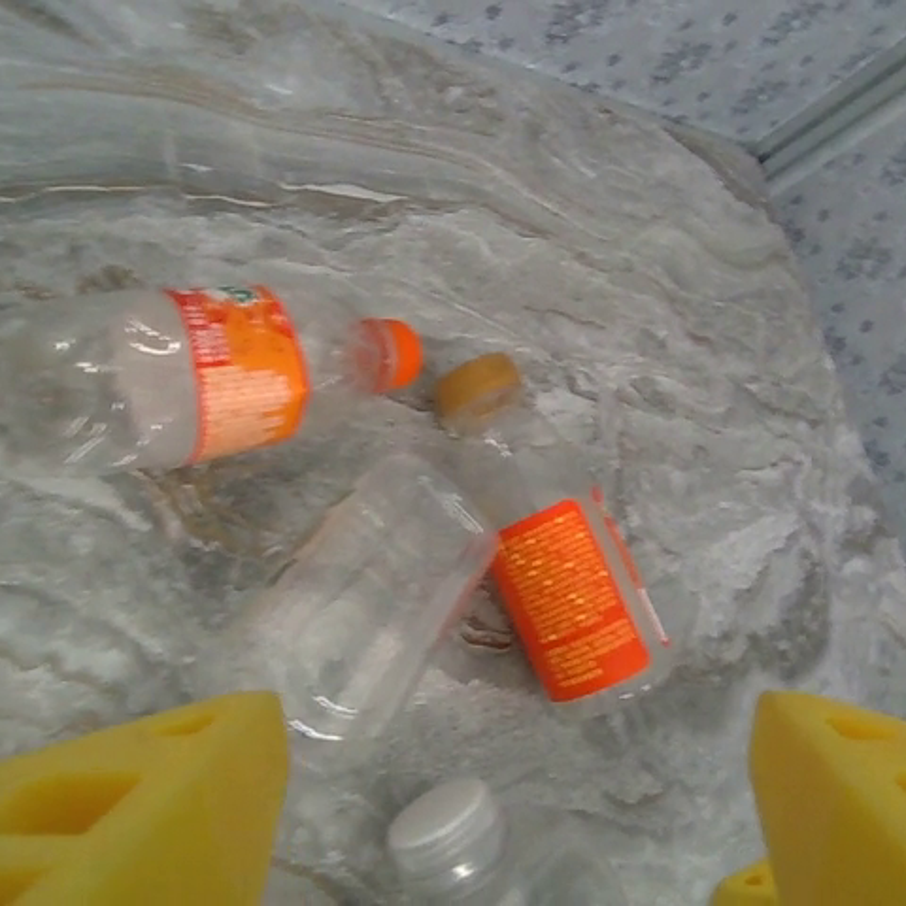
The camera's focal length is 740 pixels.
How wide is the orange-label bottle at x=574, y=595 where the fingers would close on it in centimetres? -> 4.8
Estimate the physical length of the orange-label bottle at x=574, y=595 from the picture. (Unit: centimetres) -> 7.7
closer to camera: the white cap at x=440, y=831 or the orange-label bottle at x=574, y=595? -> white cap
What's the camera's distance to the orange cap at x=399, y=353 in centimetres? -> 30.8
